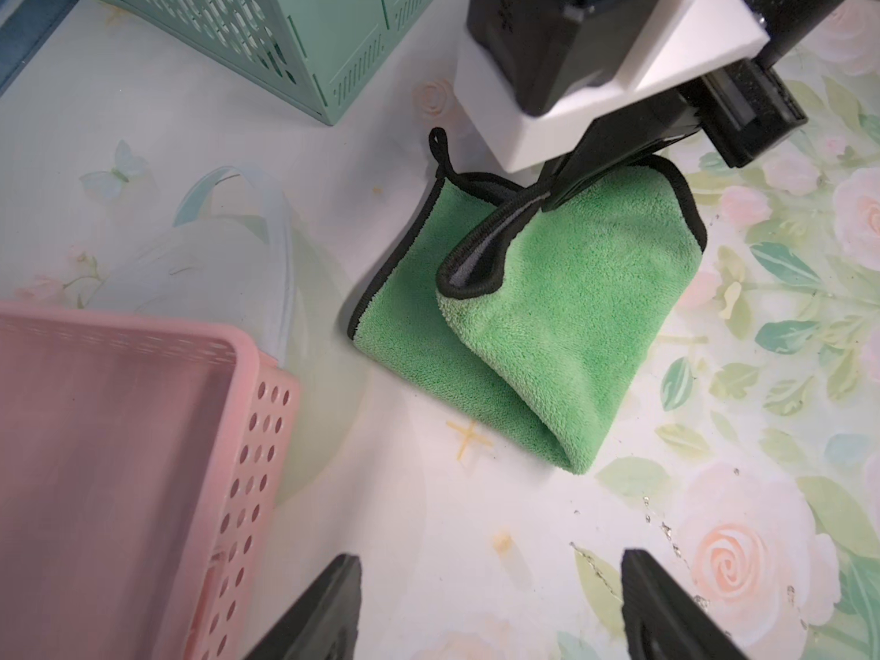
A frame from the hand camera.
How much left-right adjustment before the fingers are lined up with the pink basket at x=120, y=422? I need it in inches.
The left/right gap between the gripper fingers and the pink basket at x=120, y=422 measures 9.0 inches left.

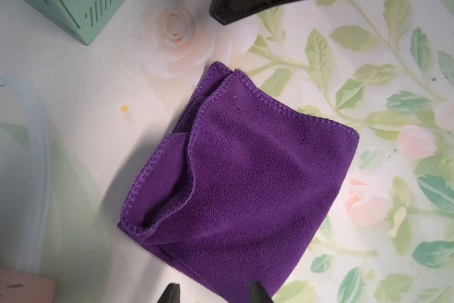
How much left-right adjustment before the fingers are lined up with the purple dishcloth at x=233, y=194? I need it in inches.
The left/right gap between the gripper fingers and the purple dishcloth at x=233, y=194 measures 0.5 inches right.

